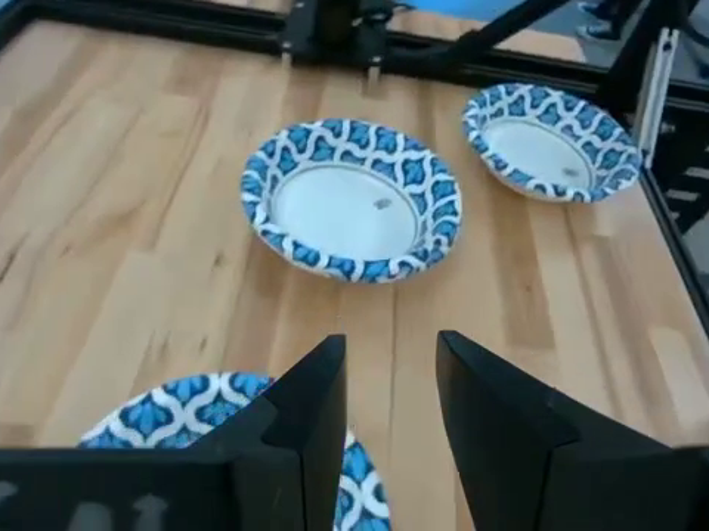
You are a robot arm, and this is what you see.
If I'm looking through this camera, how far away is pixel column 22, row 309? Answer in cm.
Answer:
approximately 33.6 cm
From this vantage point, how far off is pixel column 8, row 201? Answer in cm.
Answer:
approximately 39.3 cm
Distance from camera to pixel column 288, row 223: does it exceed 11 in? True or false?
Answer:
true
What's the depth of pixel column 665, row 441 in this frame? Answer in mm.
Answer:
approximately 346 mm
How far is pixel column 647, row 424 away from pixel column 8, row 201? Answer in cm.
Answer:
approximately 53.6 cm
